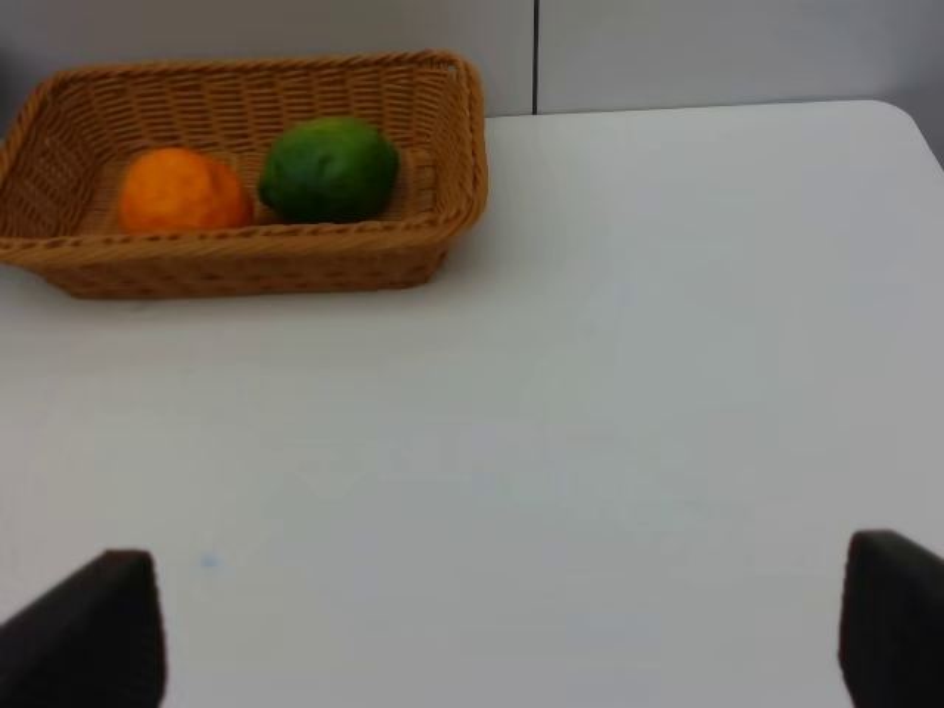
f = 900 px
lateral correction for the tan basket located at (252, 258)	left
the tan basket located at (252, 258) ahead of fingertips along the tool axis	0.396 m
